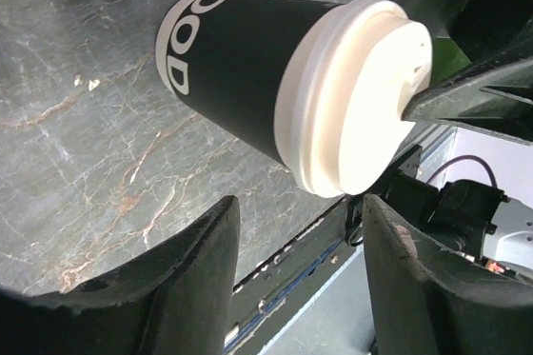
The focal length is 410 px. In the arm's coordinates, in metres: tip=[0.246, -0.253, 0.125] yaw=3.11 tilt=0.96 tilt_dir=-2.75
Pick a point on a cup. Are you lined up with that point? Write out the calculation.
Cup: pixel (302, 71)
Spot straight below the gripper: (119, 116)
Gap right in the image ≈ 0.024 m
Gap up in the image ≈ 0.039 m
Image right, in the arm's axes = (cos(yaw), sin(yaw)) = (cos(3.11), sin(3.11)) = (-1.000, 0.032)
Image up, in the arm's axes = (-sin(yaw), cos(yaw)) = (-0.032, -1.000)
Move = gap right · image right + gap up · image up = 0.024 · (-1.000, 0.032) + 0.039 · (-0.032, -1.000) = (-0.025, -0.038) m
Goal = tip + move = (0.246, -0.253) + (-0.025, -0.038) = (0.221, -0.291) m
Length of the move = √((-0.025)² + (-0.038)²) = 0.045 m
Lined up (within 0.02 m)? 0.045 ≥ 0.02, so no
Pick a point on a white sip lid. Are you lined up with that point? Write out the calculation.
White sip lid: pixel (361, 62)
Spot straight below the gripper: (119, 116)
Gap right in the image ≈ 0.036 m
Gap up in the image ≈ 0.042 m
Image right, in the arm's axes = (cos(yaw), sin(yaw)) = (cos(3.11), sin(3.11)) = (-1.000, 0.032)
Image up, in the arm's axes = (-sin(yaw), cos(yaw)) = (-0.032, -1.000)
Move = gap right · image right + gap up · image up = 0.036 · (-1.000, 0.032) + 0.042 · (-0.032, -1.000) = (-0.037, -0.041) m
Goal = tip + move = (0.246, -0.253) + (-0.037, -0.041) = (0.209, -0.294) m
Length of the move = √((-0.037)² + (-0.041)²) = 0.055 m
Lined up (within 0.02 m)? 0.055 ≥ 0.02, so no
